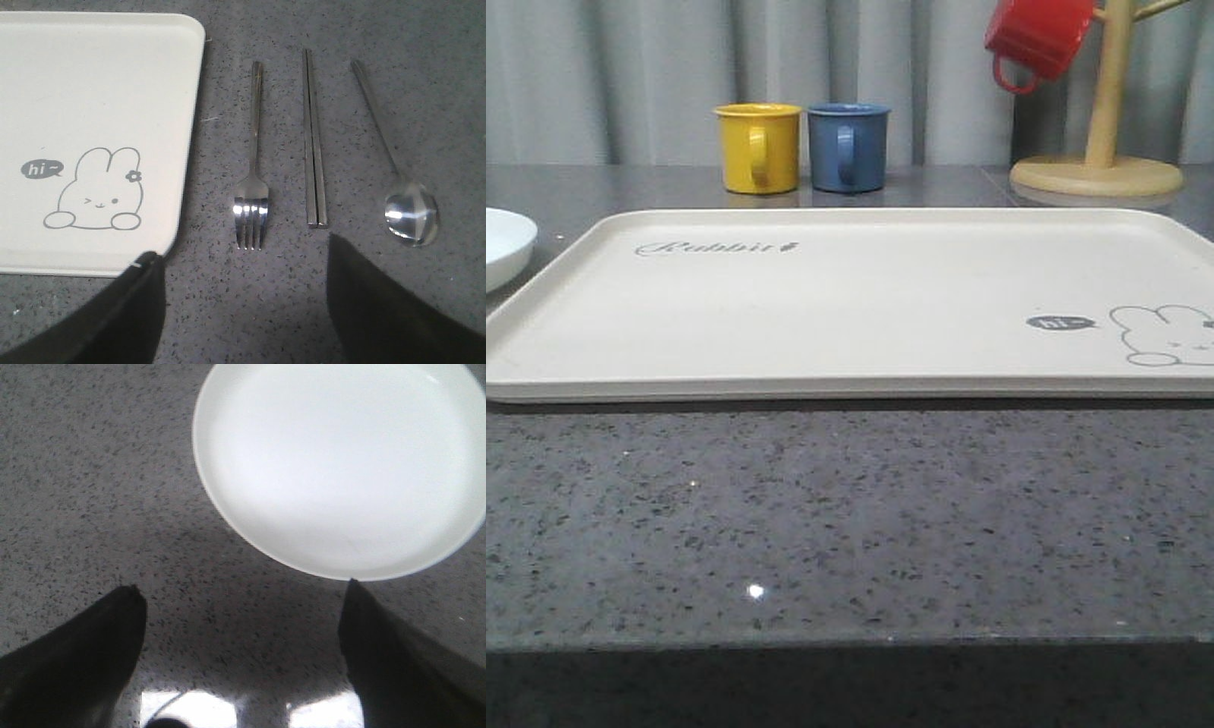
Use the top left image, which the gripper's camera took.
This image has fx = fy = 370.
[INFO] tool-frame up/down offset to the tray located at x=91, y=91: Up by 0.022 m.
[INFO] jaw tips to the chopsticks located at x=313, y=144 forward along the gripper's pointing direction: 0.187 m.
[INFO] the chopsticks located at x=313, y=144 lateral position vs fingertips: Right by 0.053 m.
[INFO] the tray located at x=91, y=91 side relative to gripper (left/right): Left.
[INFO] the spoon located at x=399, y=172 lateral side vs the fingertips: Right.
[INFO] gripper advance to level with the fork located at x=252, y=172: 0.163 m.
